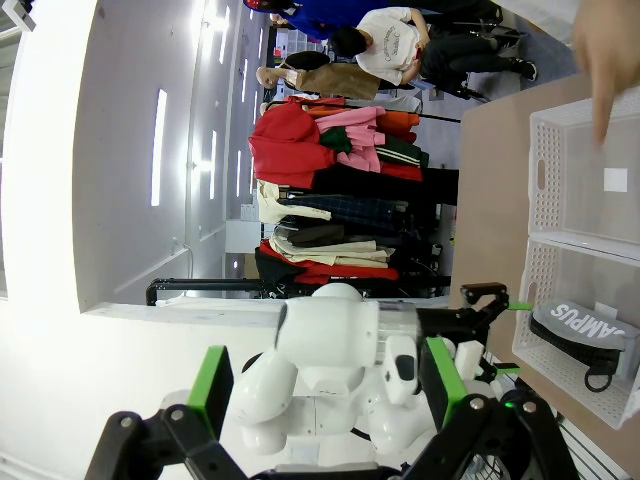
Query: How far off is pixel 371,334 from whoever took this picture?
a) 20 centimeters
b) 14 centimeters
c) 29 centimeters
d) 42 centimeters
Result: d) 42 centimeters
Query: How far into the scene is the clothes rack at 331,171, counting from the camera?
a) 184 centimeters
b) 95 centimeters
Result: a) 184 centimeters
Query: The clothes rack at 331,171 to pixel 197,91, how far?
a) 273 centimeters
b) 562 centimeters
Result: a) 273 centimeters
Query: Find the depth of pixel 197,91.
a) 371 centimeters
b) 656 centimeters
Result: a) 371 centimeters
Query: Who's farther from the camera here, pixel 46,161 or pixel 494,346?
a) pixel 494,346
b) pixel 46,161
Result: b) pixel 46,161
